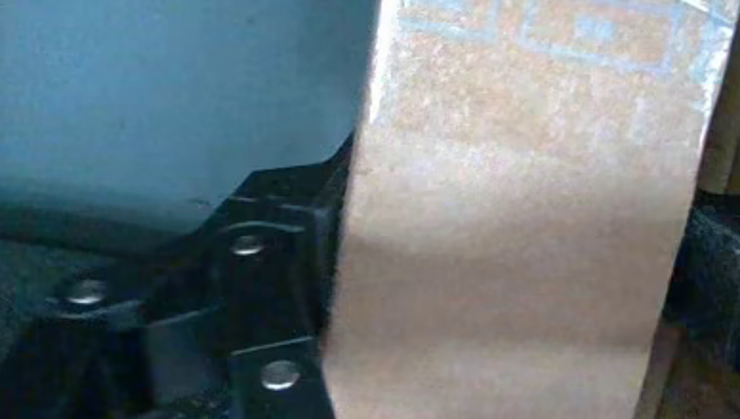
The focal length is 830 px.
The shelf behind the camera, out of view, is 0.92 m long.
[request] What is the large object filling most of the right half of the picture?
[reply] It is a brown cardboard box.
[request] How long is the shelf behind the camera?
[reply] 0.92 m
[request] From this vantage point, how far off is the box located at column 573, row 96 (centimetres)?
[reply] About 11.8 cm.
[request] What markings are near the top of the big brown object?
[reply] Pale blue printed rectangular outlines
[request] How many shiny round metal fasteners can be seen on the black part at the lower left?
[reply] Three
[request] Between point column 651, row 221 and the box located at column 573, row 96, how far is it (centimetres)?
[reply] About 2.3 cm.
